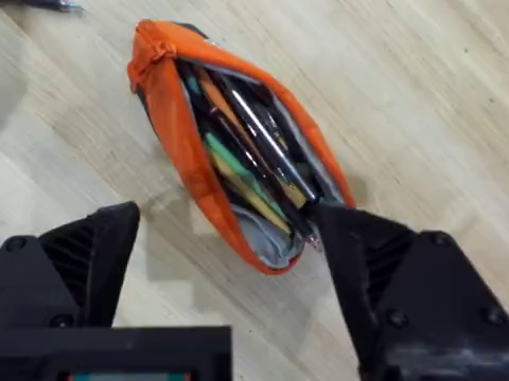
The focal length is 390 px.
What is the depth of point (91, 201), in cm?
35.7
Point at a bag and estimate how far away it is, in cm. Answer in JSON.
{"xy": [172, 46], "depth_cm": 26.4}
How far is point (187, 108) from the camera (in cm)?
27.0
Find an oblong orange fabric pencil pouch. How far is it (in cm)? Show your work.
Pixel: (238, 132)
Opposite edges: (141, 22), (317, 239)
Size in the image = sqrt((317 - 141)^2 + (239 - 22)^2) = 279 px
Physical size: about 22.4 cm
Depth = focal length * physical size / size in the image = 390 * 22.4 / 279 = 31.3 cm
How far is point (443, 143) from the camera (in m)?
0.37
